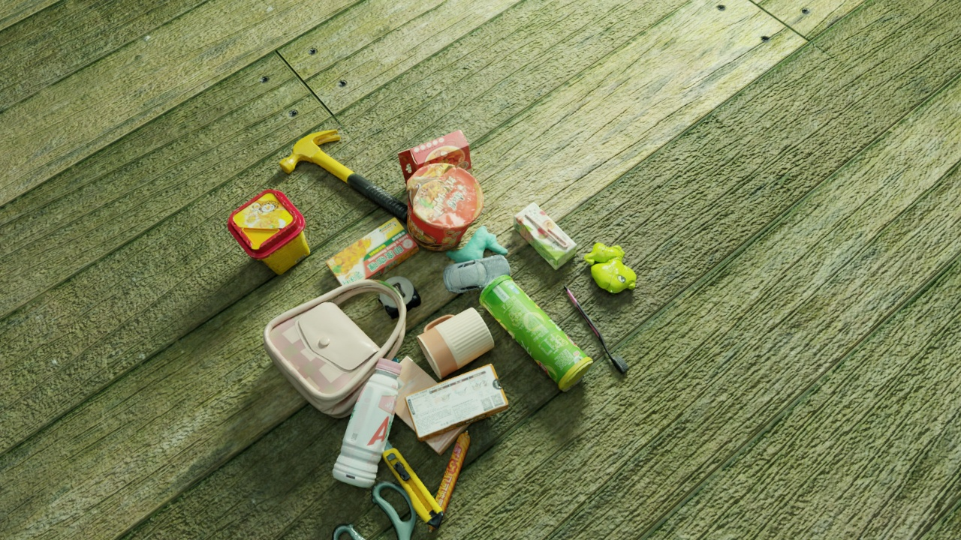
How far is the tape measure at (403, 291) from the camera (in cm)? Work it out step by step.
Edge pixels: (389, 278), (407, 311)
Physical size ≈ 6.7 cm
Apparent size = sqrt((407 - 389)^2 + (311 - 278)^2) = 38 px
Focal length ≈ 690 px
Distance from the camera = focal length * physical size / apparent size = 690 * 6.7 / 38 = 121.7 cm
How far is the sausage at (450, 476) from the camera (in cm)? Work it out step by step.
Edge pixels: (467, 430), (440, 506)
Physical size ≈ 12.6 cm
Apparent size = sqrt((467 - 440)^2 + (506 - 430)^2) = 81 px
Distance from the camera = focal length * physical size / apparent size = 690 * 12.6 / 81 = 107.3 cm
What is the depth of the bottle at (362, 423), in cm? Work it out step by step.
Edge pixels: (388, 359), (351, 484)
Physical size ≈ 20.8 cm
Apparent size = sqrt((388 - 351)^2 + (484 - 359)^2) = 130 px
Distance from the camera = focal length * physical size / apparent size = 690 * 20.8 / 130 = 110.4 cm
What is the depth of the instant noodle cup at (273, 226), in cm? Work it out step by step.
Edge pixels: (248, 201), (294, 265)
Physical size ≈ 14.4 cm
Apparent size = sqrt((294 - 248)^2 + (265 - 201)^2) = 79 px
Distance from the camera = focal length * physical size / apparent size = 690 * 14.4 / 79 = 125.8 cm
